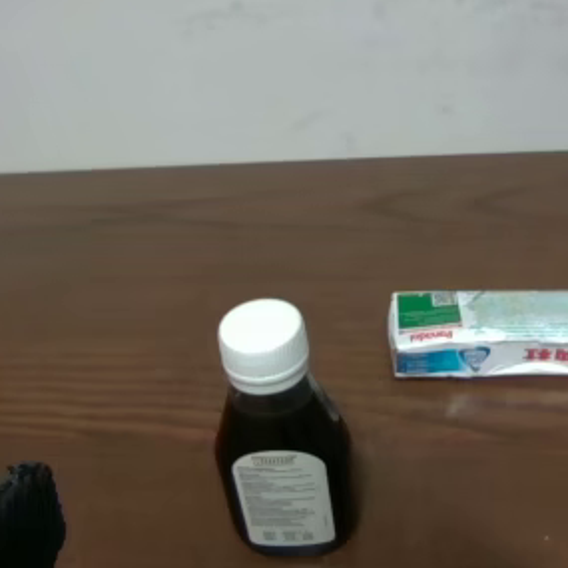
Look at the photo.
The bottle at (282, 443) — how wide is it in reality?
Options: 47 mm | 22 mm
47 mm
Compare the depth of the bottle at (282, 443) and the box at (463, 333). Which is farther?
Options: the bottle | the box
the box
